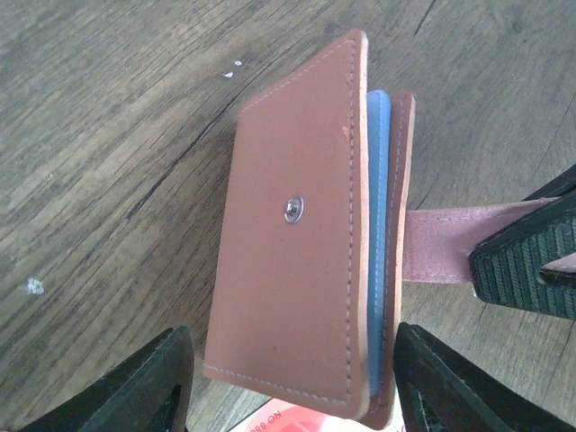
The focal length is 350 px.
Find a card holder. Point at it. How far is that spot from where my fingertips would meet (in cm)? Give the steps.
Where the fingertips would meet: at (293, 347), depth ≈ 9.5 cm
Card holder: at (289, 328), depth ≈ 9.8 cm
Forward = object depth - fingertip depth = 9.8 - 9.5 = 0.3 cm
Right of the fingertips ≈ -0.1 cm
Down from the fingertips ≈ -0.4 cm
Distance = √(forward² + right² + down²) = √(0.3² + (-0.1)² + (-0.4)²) = 0.5 cm
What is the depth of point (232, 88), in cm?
16.7
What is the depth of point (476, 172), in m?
0.202
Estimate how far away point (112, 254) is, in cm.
13.6
